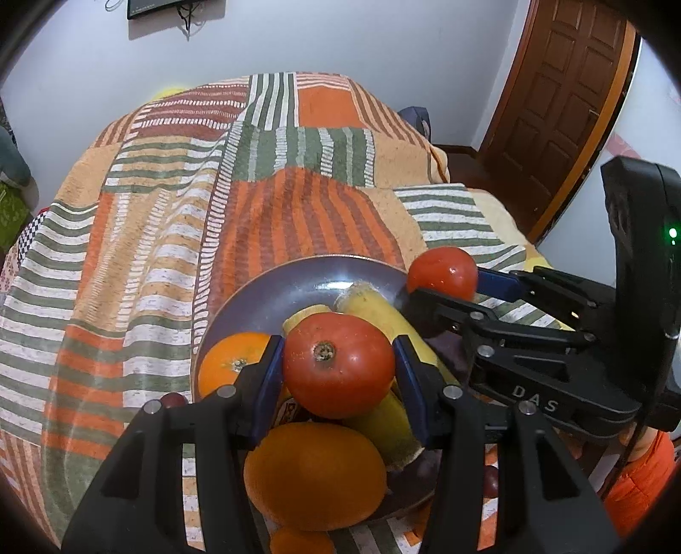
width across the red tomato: 0.045 meters
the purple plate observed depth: 0.191 meters
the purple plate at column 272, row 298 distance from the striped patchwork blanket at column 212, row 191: 0.147 meters
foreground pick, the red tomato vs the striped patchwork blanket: the red tomato
